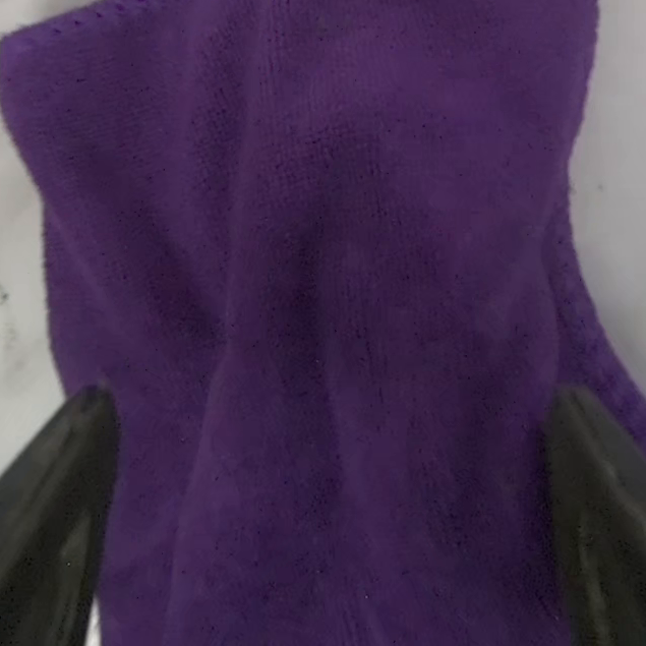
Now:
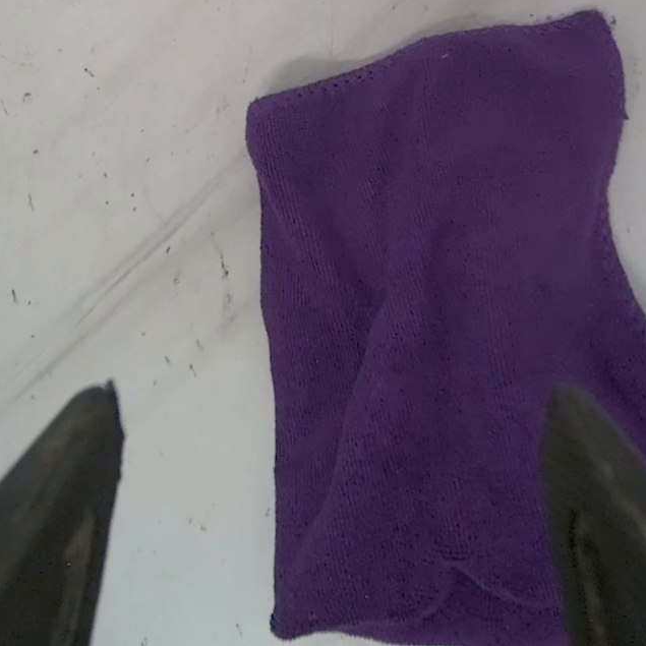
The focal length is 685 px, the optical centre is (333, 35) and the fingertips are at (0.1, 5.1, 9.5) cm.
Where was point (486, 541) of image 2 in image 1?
out of view
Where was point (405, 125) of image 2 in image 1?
[249, 62]
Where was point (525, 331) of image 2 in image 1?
[443, 382]
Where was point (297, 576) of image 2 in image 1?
out of view
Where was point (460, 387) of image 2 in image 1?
[352, 465]
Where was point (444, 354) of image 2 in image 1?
[324, 425]
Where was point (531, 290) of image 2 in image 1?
[452, 318]
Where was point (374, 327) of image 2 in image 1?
[212, 395]
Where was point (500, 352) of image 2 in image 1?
[406, 417]
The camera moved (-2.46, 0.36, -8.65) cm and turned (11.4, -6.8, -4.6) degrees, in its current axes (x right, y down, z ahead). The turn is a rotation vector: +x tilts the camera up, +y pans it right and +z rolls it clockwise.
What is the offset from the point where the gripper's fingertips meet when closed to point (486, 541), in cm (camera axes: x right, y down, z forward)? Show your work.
Match in image 1: out of view, so can't triangulate
Depth by eye: about 17.7 cm
Right of the camera: about 4.0 cm
Down from the camera: about 12.2 cm
Offset = (right, down, depth) - fingertips = (4.0, 12.2, 17.7) - (0.1, 5.1, 9.5) = (3.9, 7.1, 8.2) cm
Would the fingertips close on that exact spot? no
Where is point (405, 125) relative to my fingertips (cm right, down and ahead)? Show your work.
Match in image 1: (249, 62)
Lens distortion: small
Corrected for the turn = (249, 62) rotated by (-11.4, 6.8, 4.6) degrees = (322, 197)
Disparity in x = 322 - 405 = -83 px
Pixels from centre = 322 - 333 = -11 px
Depth = (focal length * move right - pixels from centre * move ahead) / disparity = (685 * (-2.46) - (-11) * (-8.65)) / (-83) = (-1685.1 - 95.15) / (-83) = -1780.25 / (-83) = 21.4 cm
Right of the camera: about 2.3 cm
Down from the camera: about 2.6 cm
Offset = (right, down, depth) - fingertips = (2.3, 2.6, 21.4) - (0.1, 5.1, 9.5) = (2.2, -2.5, 11.9) cm
Would the fingertips close on that exact spot? no
